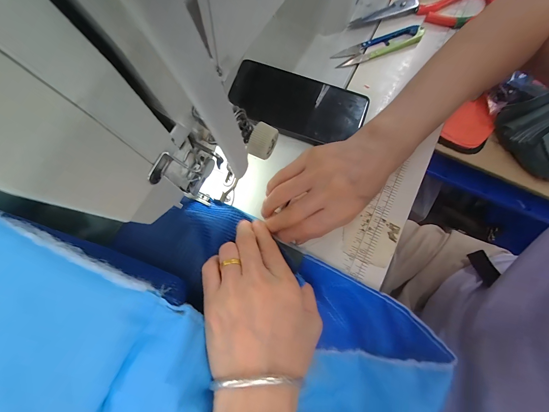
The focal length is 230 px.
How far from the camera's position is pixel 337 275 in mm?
230

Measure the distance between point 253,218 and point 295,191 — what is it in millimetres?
66

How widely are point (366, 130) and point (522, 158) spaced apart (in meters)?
0.529

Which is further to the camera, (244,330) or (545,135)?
(545,135)

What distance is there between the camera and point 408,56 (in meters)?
0.309

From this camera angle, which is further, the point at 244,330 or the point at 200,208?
the point at 200,208

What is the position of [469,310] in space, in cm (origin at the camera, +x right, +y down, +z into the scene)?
(27.0, 14.5, 32.5)

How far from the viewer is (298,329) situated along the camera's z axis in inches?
6.70

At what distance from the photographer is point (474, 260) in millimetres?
375

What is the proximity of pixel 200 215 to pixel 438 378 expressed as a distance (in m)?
0.246

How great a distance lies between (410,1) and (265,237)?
0.368 m

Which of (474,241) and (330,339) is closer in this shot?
(330,339)

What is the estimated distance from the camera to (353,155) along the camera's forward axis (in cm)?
20.7

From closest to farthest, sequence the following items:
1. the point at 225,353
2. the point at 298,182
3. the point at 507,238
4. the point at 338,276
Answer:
the point at 225,353 < the point at 298,182 < the point at 338,276 < the point at 507,238

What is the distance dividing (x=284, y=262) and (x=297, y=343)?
0.060 m

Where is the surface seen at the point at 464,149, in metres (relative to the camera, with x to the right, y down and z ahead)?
(0.418, -0.124, 0.516)

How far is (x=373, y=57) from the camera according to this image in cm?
29.8

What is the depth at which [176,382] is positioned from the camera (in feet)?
0.496

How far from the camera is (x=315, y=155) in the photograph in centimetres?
20.4

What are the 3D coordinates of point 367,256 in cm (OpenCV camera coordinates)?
(9.8, 5.3, 24.6)

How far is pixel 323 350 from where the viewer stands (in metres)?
0.216

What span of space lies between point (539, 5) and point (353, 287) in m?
0.318

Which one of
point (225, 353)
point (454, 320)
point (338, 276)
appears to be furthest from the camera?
point (454, 320)
